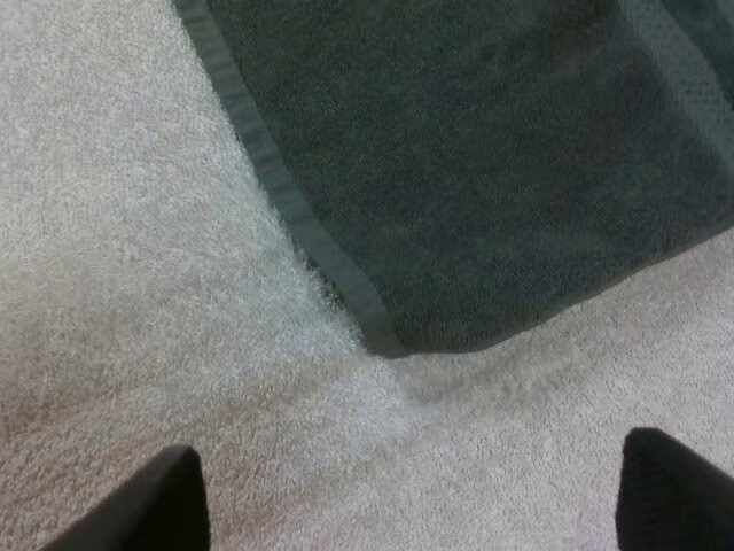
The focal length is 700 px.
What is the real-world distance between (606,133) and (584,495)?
0.595 ft

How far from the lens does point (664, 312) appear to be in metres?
0.357

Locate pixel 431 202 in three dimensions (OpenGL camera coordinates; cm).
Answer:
(2.4, 4.2, -34.2)

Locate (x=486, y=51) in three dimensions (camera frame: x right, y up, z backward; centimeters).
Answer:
(5.3, 12.2, -36.0)

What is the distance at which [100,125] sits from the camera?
0.323 m

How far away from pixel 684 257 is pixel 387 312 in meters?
0.161

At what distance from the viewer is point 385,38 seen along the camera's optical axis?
351 mm

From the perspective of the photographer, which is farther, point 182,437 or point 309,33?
point 309,33

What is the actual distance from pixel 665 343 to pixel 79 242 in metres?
0.285

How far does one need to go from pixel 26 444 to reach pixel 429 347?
0.177m

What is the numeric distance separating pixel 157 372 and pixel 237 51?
0.158 meters

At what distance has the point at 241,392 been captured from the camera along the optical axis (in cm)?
31.3

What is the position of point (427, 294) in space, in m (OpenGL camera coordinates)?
(0.021, -0.003, -0.323)

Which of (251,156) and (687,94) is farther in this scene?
(687,94)

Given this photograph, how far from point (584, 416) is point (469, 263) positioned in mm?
93

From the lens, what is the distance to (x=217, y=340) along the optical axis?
316 mm

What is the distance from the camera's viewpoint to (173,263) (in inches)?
12.57

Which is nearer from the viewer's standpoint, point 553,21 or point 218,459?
point 218,459

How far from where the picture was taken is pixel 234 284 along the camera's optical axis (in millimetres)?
323

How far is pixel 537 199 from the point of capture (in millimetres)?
351

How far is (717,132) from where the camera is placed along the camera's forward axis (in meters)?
0.375
